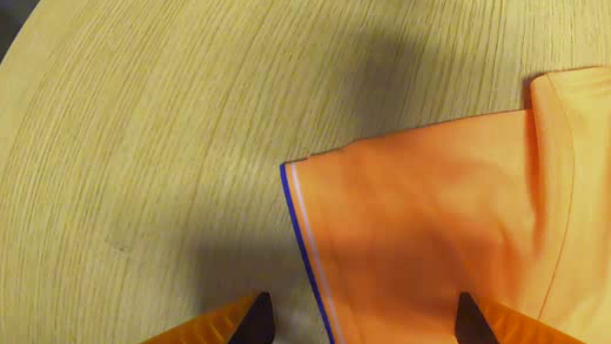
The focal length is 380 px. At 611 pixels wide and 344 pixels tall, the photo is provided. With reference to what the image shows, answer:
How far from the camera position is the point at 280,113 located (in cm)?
16.5

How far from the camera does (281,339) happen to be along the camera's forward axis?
154 millimetres

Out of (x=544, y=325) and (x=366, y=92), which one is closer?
(x=544, y=325)

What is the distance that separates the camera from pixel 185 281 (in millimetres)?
160

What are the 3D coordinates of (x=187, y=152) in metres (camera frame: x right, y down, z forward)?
(-0.055, -0.010, 0.168)

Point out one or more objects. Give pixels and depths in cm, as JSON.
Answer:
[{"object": "wooden table", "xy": [143, 102], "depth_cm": 17.5}]

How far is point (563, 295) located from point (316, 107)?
151 millimetres

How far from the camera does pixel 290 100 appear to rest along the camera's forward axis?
0.543ft

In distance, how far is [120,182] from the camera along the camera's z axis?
6.72 inches

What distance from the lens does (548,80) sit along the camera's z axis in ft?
0.48

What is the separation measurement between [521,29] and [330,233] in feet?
0.49

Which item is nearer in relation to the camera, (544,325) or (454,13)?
(544,325)

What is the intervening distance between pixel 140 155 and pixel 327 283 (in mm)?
110

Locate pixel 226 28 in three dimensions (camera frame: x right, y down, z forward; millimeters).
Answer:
(-43, -81, 175)

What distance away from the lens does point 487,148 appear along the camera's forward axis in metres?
0.15

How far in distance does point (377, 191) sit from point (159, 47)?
0.14 m

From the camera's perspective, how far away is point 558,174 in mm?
142
